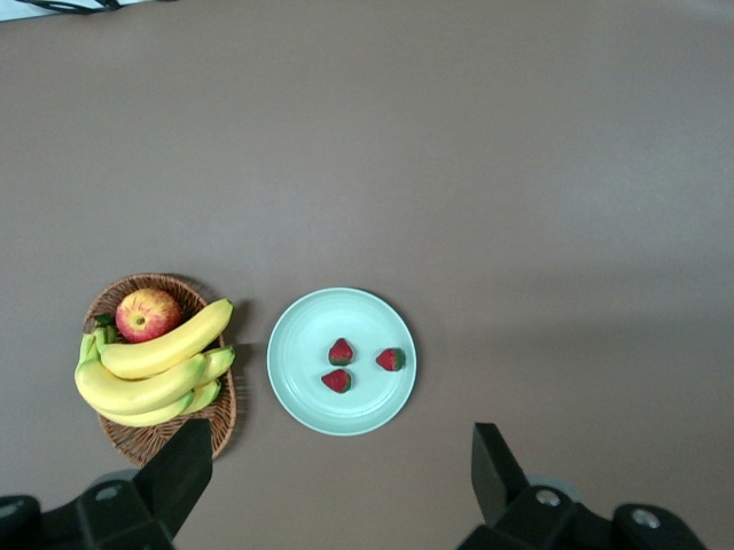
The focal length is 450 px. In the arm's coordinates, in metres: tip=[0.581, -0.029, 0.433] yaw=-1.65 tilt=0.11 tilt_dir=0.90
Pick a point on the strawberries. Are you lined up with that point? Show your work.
Strawberries: pixel (336, 379)
Spot straight below the gripper: (393, 318)
Gap right in the picture ≈ -0.075 m
Gap up in the picture ≈ -0.078 m
Picture right, in the arm's axes = (cos(yaw), sin(yaw)) = (cos(-1.65), sin(-1.65)) = (-0.079, -0.997)
Picture up, in the arm's axes = (-sin(yaw), cos(yaw)) = (0.997, -0.079)
Move = gap right × picture right + gap up × picture up = -0.075 × (-0.079, -0.997) + (-0.078) × (0.997, -0.079) = (-0.072, 0.081) m
Target = tip + move = (0.581, -0.029) + (-0.072, 0.081) = (0.509, 0.052) m
Distance to move = √((-0.072)² + 0.081²) = 0.108 m
Lined up (within 0.02 m)? 0.108 ≥ 0.02, so no
